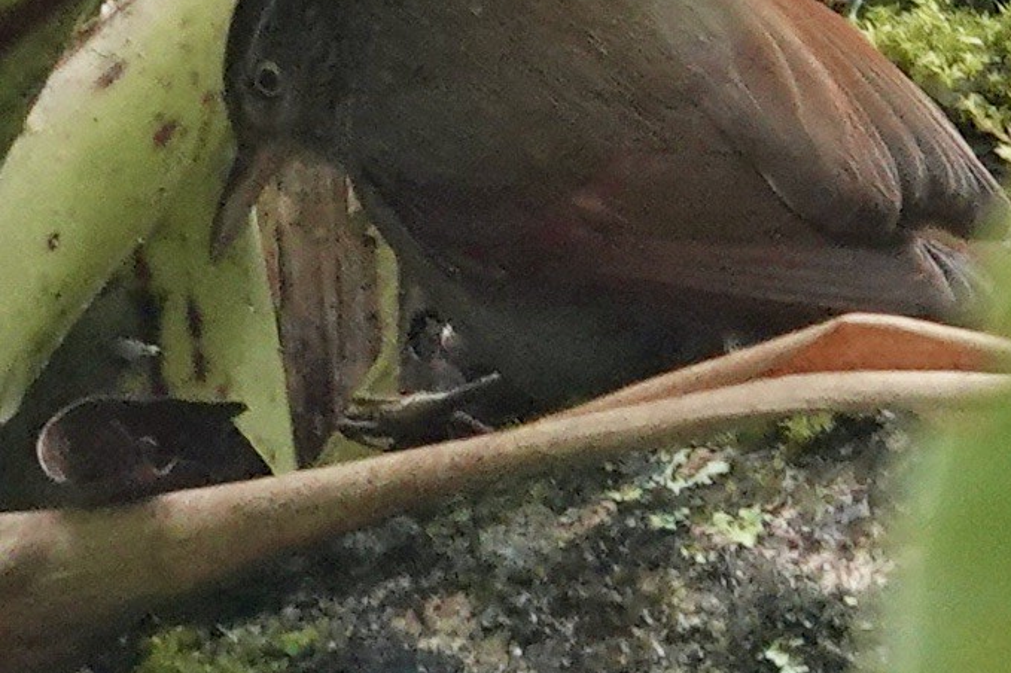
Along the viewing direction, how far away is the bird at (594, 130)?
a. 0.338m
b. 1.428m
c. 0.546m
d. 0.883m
a
